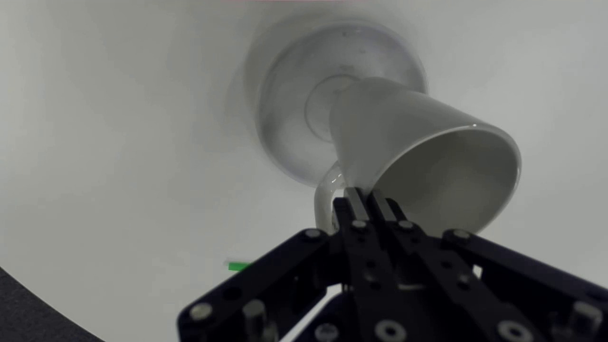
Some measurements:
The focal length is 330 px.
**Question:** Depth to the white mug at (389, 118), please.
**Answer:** It's roughly 172 mm from the lens.

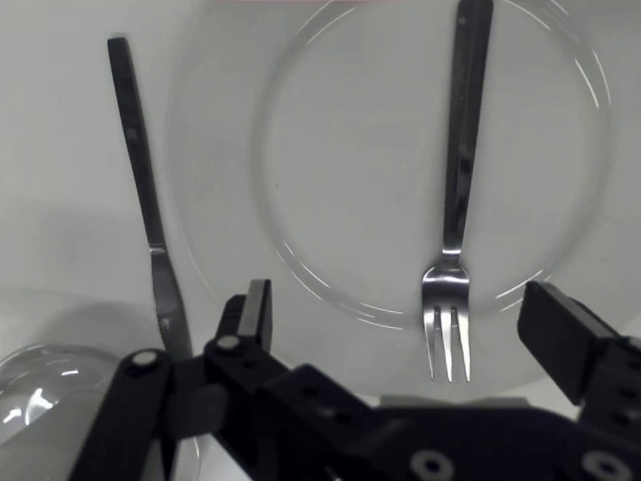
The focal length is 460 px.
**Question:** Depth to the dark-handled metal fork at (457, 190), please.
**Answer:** It's roughly 241 mm from the lens.

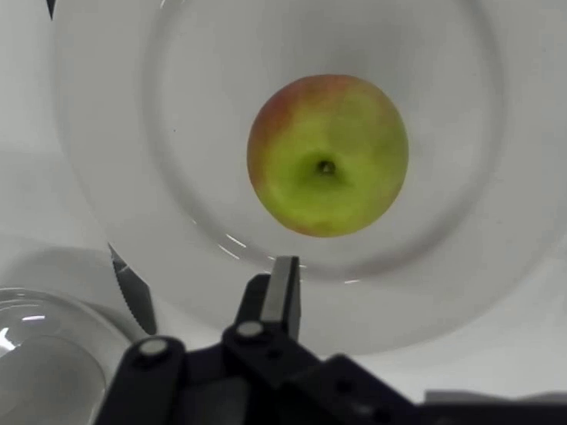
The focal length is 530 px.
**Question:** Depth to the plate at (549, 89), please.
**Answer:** It's roughly 231 mm from the lens.

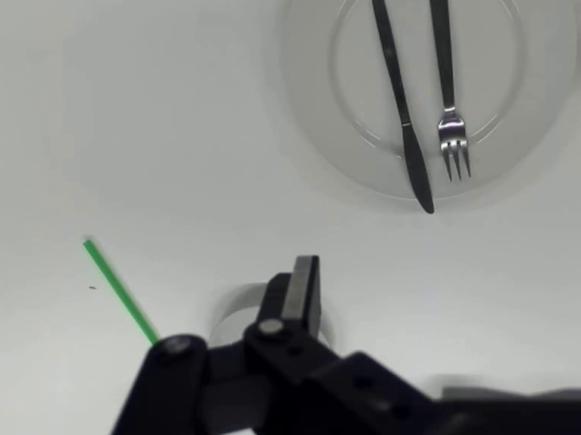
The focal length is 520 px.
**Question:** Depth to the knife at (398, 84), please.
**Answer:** It's roughly 462 mm from the lens.

